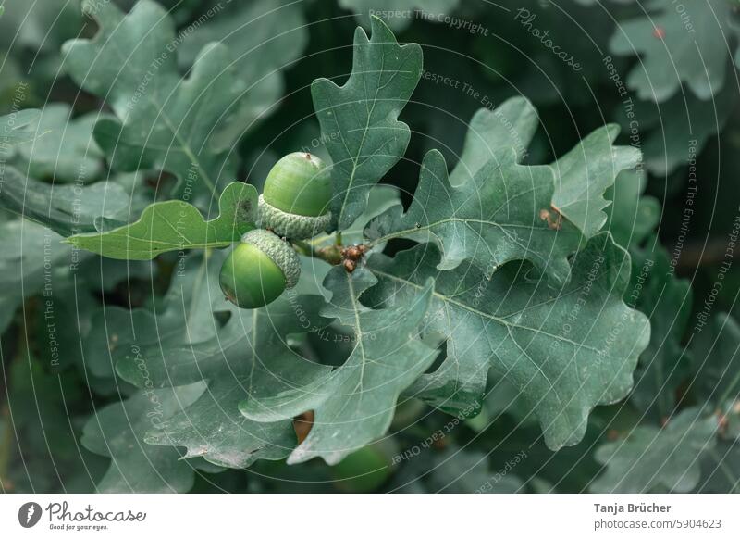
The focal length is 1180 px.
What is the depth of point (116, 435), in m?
0.390
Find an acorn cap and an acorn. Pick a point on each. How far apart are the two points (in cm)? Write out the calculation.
Acorn cap: at (291, 221), depth ≈ 32.6 cm
Acorn: at (296, 197), depth ≈ 32.3 cm
Difference across the image ≈ 0.7 cm
Depth difference = 32.6 - 32.3 = 0.3 cm
Total distance = √(difference across the image² + depth difference²) = √(0.7² + 0.3²) = 0.8 cm
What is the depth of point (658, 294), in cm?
43.0
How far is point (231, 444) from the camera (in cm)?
32.3
